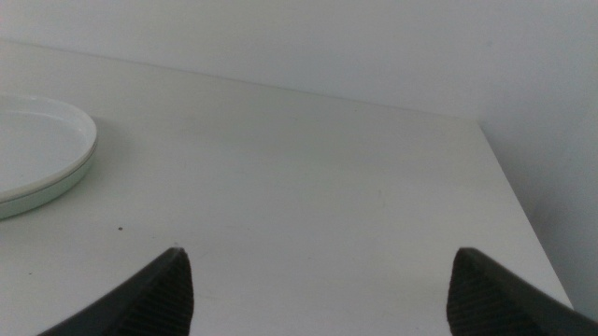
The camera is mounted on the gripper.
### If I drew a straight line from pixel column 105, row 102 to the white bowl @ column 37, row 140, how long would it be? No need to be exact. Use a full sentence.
The distance from pixel column 105, row 102 to the white bowl @ column 37, row 140 is 118 millimetres.

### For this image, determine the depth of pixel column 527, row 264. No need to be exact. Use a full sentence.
Along the camera's viewing axis, pixel column 527, row 264 is 376 millimetres out.

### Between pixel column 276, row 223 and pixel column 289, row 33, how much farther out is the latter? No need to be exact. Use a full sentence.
Taking pixel column 276, row 223 as the reference, pixel column 289, row 33 is farther away by 220 millimetres.

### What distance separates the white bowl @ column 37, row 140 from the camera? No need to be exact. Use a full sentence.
The range from the camera to the white bowl @ column 37, row 140 is 420 millimetres.

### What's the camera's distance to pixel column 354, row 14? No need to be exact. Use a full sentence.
The distance between the lens and pixel column 354, row 14 is 571 millimetres.

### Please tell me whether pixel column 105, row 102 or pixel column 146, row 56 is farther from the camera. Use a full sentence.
When pixel column 105, row 102 and pixel column 146, row 56 are compared by camera distance, the farther is pixel column 146, row 56.

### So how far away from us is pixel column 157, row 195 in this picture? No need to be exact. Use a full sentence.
The distance from the camera to pixel column 157, row 195 is 382 millimetres.

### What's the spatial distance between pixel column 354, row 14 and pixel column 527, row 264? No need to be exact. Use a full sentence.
The distance from pixel column 354, row 14 to pixel column 527, row 264 is 374 millimetres.

